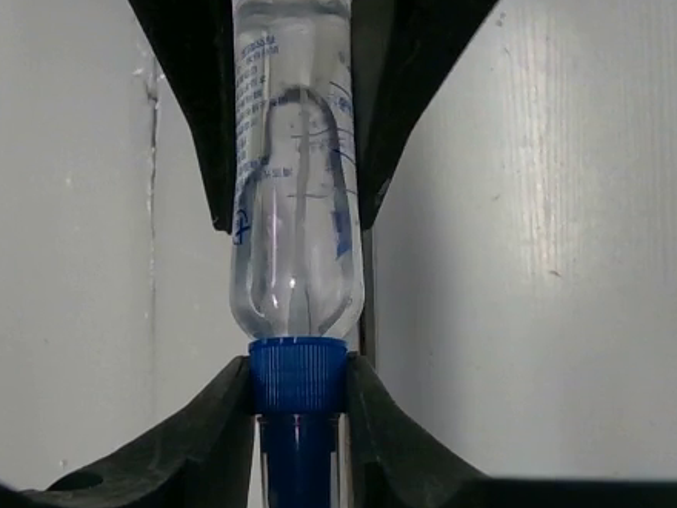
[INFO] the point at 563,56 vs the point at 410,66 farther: the point at 563,56
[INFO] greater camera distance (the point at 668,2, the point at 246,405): the point at 668,2
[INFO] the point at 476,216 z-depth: 37.8 cm
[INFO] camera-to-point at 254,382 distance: 13.0 cm
